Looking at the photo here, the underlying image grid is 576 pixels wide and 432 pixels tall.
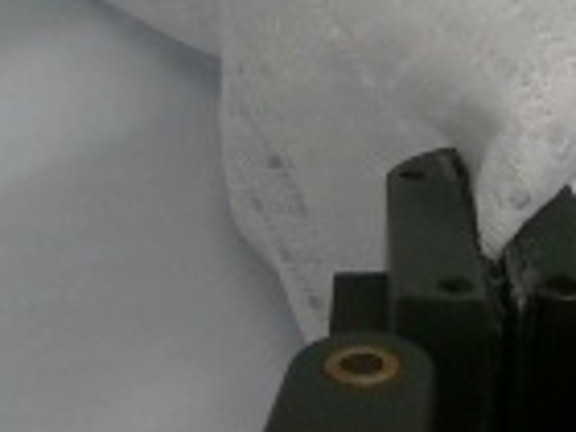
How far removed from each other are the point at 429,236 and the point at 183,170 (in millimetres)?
69

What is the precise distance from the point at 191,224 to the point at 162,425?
33 millimetres

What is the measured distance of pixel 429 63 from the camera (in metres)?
0.113

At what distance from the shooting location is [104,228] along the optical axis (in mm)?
142

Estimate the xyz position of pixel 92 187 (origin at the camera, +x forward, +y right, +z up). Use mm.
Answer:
(144, -30, 5)

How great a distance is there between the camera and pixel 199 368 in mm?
139

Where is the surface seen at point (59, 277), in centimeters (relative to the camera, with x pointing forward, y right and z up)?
(13.7, -3.3, -0.9)

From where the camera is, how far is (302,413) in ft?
0.224

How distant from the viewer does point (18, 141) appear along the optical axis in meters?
0.143

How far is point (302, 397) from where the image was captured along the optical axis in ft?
0.230

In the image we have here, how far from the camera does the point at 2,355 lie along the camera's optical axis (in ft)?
0.427

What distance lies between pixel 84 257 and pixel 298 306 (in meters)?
0.033

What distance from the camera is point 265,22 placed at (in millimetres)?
131

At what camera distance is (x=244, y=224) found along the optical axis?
0.472ft

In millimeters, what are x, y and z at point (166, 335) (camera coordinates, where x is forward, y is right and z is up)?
(139, -18, -18)
